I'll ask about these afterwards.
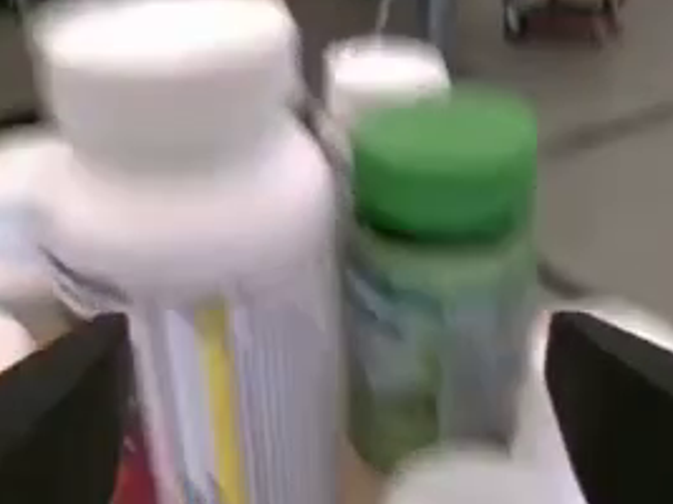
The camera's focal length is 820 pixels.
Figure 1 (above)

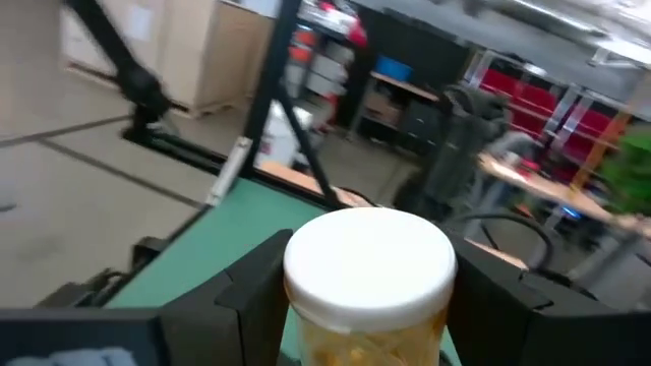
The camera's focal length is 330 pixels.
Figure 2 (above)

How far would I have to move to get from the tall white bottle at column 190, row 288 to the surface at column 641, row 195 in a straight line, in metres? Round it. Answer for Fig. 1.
2.24 meters
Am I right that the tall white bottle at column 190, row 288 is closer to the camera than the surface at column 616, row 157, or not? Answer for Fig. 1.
Yes
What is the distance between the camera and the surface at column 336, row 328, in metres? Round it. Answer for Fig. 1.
0.19 meters
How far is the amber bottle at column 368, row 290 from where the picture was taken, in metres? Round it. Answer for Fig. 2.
0.08 meters
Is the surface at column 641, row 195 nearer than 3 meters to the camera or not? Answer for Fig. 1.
Yes
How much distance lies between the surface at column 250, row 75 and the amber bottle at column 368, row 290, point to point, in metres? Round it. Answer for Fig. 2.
3.99 meters
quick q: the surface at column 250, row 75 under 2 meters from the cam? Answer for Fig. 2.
No
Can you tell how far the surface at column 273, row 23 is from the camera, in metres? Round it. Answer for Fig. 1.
0.15 meters
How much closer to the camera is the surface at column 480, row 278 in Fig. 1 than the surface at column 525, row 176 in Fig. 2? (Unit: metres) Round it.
2.25 meters
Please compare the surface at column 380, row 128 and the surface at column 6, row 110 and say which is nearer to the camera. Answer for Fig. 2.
The surface at column 6, row 110
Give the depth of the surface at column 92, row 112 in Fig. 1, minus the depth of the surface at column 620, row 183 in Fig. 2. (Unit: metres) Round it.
-0.33 meters
